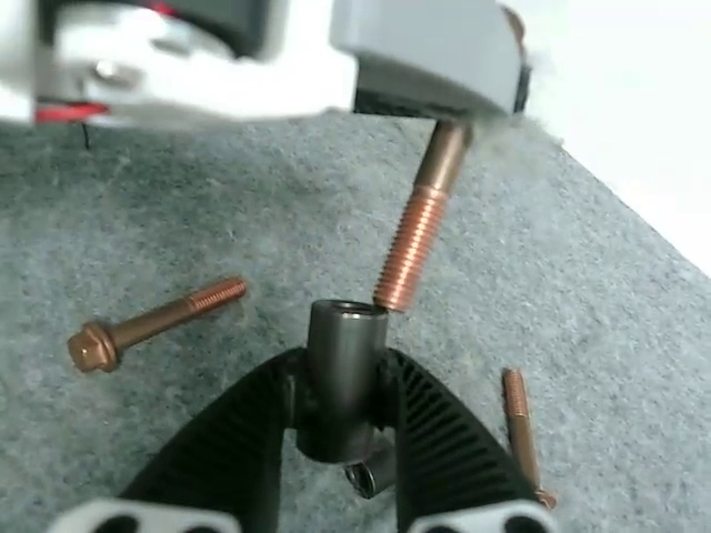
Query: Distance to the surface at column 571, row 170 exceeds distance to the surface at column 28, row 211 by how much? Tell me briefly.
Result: My estimate is 0.227 m.
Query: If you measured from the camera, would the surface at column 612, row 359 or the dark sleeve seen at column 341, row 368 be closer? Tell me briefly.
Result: The closer one is the dark sleeve seen at column 341, row 368.
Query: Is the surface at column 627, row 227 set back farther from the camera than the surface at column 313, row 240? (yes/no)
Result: Yes.
